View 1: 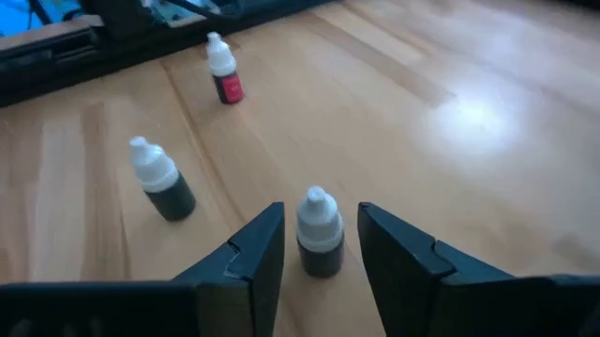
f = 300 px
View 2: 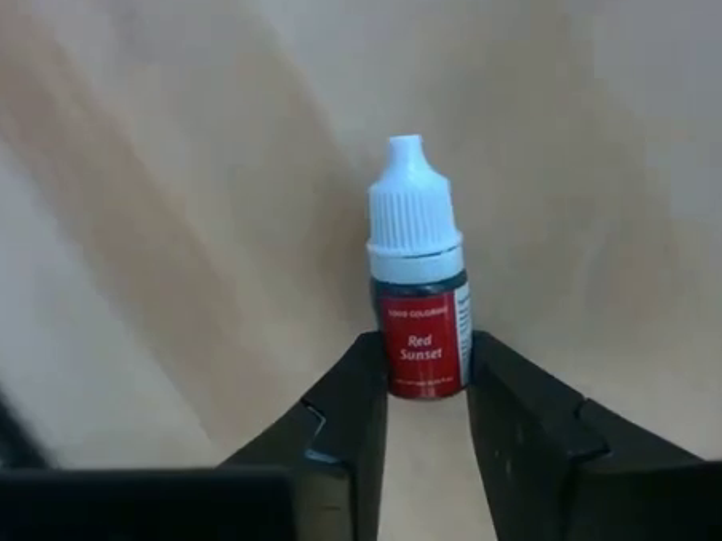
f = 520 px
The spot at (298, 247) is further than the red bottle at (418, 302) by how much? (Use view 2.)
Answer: By about 0.8 in.
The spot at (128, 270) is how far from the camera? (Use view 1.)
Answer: That's 5.6 in.
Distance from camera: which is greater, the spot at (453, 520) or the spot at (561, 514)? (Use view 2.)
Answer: The spot at (453, 520), it's more distant.
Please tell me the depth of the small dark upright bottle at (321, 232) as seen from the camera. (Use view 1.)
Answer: It's 4.2 in away.
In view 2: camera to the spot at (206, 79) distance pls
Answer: Somewhere near 4.1 in.
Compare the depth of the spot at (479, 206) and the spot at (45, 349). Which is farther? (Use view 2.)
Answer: The spot at (45, 349), it's more distant.
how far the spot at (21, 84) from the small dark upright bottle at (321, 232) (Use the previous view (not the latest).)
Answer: Best guess: 11.5 in.
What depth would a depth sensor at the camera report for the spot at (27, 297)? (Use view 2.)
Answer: Its depth is about 5.6 in.
